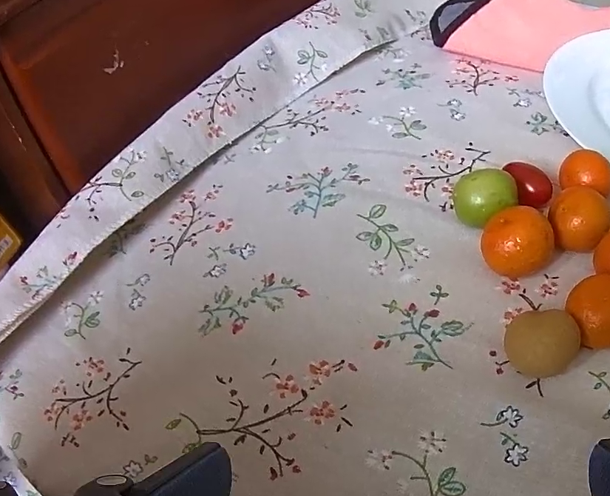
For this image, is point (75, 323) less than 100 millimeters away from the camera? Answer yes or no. no
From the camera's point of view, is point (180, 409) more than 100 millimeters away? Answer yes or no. yes
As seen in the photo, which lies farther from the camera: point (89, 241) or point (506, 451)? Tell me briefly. Depth comparison of point (89, 241) and point (506, 451): the farther is point (89, 241).
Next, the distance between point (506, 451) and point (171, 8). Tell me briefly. Measured point to point, point (506, 451) and point (171, 8) are 334 millimeters apart.
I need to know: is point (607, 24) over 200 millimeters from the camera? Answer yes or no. yes
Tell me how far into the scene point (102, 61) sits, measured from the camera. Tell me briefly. From the viewpoint of this photo, point (102, 61) is 325 millimeters away.
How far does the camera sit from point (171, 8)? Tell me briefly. The camera is separated from point (171, 8) by 347 millimeters.
